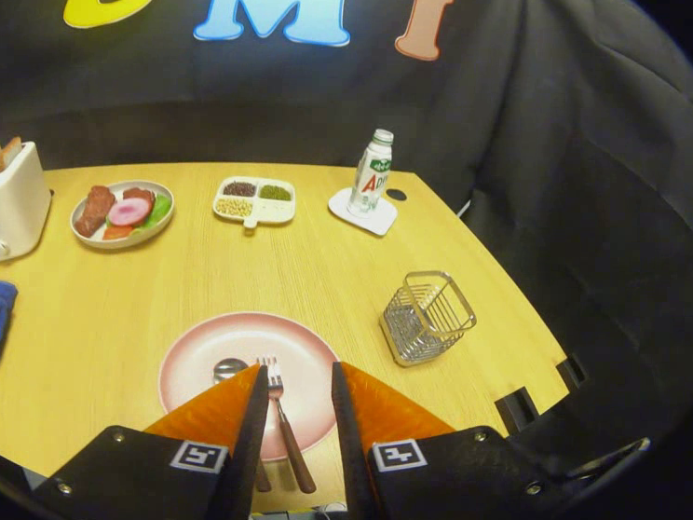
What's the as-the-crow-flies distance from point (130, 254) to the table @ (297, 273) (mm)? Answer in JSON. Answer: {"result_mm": 261}
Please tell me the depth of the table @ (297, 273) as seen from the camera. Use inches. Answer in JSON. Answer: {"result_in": 17.7}
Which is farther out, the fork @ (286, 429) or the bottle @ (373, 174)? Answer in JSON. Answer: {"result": "bottle"}
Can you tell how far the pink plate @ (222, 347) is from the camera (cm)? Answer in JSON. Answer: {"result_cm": 31.0}
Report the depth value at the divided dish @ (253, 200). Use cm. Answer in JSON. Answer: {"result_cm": 55.1}
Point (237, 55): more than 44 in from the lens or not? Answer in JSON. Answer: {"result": false}
